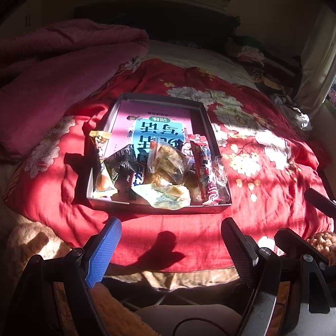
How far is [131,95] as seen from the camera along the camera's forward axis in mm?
395

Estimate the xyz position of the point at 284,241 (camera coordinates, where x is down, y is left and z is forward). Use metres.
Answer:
(0.057, -0.092, 0.092)

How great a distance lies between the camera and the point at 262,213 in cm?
26.8

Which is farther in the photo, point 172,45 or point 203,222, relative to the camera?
point 172,45

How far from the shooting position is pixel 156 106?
1.348ft

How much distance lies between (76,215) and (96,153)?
105 mm

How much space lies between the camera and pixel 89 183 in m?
0.22

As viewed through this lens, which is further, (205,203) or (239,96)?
(239,96)

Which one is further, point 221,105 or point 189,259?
point 221,105

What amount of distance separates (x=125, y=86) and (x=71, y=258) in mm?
517

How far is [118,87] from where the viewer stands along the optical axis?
1.463 ft

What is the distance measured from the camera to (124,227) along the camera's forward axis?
0.730 feet

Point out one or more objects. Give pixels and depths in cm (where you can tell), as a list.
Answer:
- pale green packet [165,196]: 22.9 cm
- folded pink quilt [47,77]
- tall yellow packet [101,160]: 23.0 cm
- red flowered bedspread [266,165]: 35.1 cm
- red stick packet [206,171]: 23.6 cm
- grey shallow box [203,114]: 40.5 cm

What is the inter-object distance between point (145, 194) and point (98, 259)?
0.15 m

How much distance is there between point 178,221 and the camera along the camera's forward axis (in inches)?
9.48

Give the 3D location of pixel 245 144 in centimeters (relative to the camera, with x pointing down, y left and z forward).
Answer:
(-6.2, -19.6, 37.0)

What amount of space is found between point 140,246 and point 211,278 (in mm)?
156

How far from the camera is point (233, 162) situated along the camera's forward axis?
333mm
